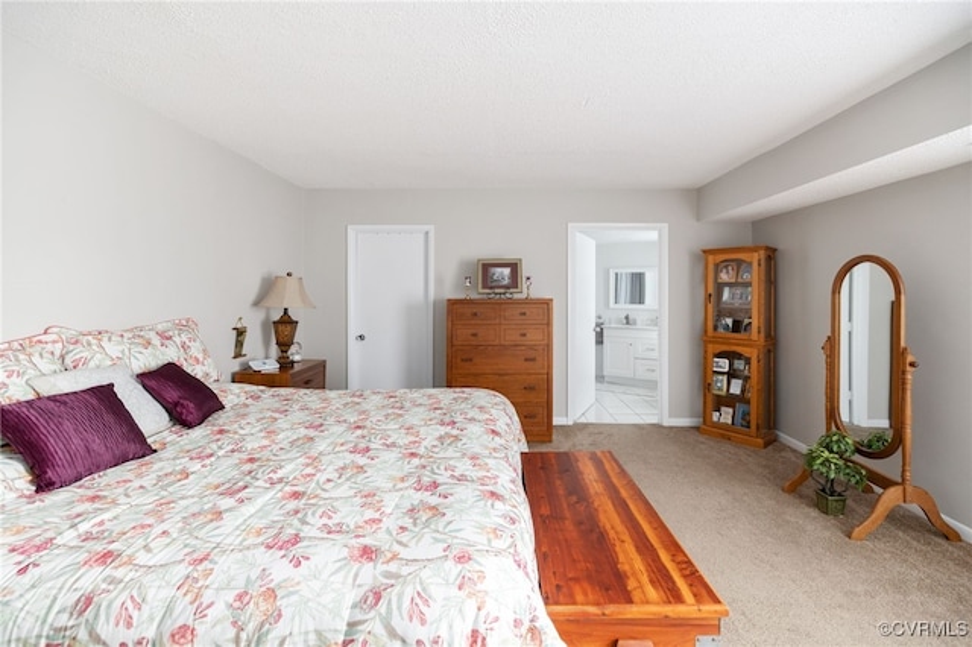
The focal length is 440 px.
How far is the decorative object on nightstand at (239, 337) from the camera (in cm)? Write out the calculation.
Opposite edges: (239, 316), (239, 358)
Actual size ~ 32.9 cm
Size in the image = 358 - 316 = 42 px
Depth = focal length * actual size / size in the image = 440 * 32.9 / 42 = 344.7 cm
